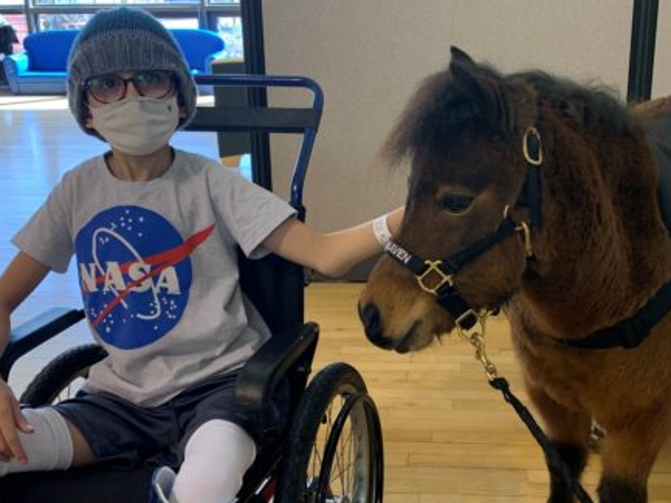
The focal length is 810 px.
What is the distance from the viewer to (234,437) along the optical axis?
4.02 ft

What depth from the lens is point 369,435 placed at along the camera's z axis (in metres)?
1.59

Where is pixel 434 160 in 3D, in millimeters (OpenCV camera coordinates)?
(148, -136, 1200)

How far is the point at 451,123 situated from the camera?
46.6 inches

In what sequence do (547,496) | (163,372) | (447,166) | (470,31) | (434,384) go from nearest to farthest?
(447,166), (163,372), (547,496), (434,384), (470,31)

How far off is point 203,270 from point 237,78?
1.65ft

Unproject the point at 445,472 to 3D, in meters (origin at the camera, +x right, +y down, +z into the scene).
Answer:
(0.30, 0.59, 2.14)

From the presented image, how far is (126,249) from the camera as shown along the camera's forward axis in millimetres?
1434

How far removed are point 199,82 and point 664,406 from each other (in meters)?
1.13

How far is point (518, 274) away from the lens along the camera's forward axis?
4.05 ft

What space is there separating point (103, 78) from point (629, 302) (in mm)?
973

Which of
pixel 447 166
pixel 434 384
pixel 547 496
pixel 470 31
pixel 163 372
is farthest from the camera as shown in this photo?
pixel 470 31

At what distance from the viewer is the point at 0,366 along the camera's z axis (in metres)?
1.37

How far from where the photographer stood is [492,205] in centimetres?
120

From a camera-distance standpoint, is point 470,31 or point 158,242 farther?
point 470,31

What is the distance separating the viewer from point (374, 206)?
3.45 m

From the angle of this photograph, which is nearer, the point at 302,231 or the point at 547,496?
the point at 302,231

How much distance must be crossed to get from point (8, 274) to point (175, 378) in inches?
14.5

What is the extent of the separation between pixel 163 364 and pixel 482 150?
26.2 inches

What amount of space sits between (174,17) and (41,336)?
859cm

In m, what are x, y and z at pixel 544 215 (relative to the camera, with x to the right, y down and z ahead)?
(0.32, -0.05, 1.23)

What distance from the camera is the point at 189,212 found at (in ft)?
4.82

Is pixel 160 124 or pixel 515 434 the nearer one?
pixel 160 124
